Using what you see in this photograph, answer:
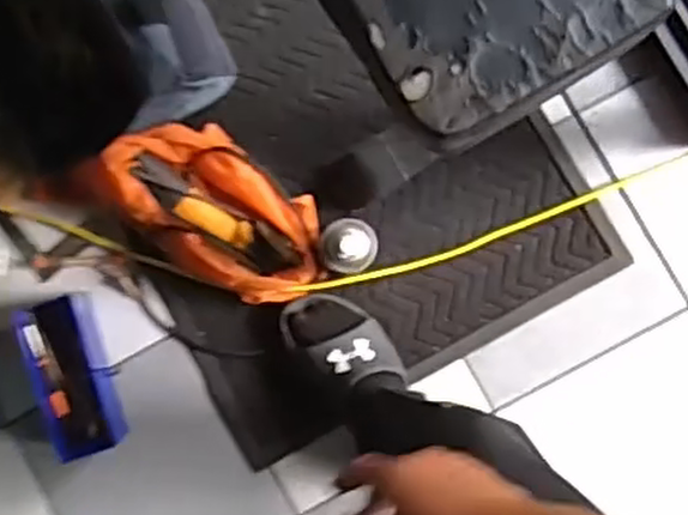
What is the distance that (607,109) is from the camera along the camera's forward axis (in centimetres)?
122.1

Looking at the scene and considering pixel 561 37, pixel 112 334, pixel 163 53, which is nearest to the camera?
pixel 561 37

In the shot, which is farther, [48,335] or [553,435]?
[553,435]

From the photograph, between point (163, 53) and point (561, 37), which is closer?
point (561, 37)

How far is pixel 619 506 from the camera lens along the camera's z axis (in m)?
1.238

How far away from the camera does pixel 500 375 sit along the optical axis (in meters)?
1.222

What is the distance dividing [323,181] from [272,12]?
25.1cm

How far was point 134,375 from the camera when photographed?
3.861 ft

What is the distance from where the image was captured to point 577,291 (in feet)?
4.034

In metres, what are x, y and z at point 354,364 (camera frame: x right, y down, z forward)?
(0.010, 0.138, 1.134)

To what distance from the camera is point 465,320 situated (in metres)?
1.220

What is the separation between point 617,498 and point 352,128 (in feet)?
2.011

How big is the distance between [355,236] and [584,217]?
35.8 centimetres

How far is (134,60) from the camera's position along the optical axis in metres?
1.024

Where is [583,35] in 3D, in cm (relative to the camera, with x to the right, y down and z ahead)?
(20.5, -19.5, 77.6)

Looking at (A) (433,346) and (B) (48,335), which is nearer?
(B) (48,335)

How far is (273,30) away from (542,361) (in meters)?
0.584

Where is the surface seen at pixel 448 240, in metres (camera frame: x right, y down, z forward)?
(0.139, -0.025, 1.210)

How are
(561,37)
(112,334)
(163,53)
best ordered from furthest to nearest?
(112,334) → (163,53) → (561,37)

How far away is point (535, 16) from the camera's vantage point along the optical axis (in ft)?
2.532

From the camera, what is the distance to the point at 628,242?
1.234 metres

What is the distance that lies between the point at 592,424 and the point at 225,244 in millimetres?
555

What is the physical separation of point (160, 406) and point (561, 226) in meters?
0.601
